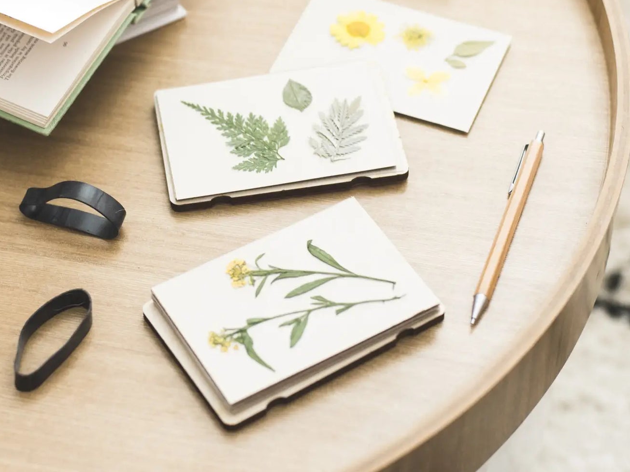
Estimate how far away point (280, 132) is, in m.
1.013
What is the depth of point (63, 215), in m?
0.986
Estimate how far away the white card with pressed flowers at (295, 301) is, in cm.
94.8
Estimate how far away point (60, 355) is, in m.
0.946
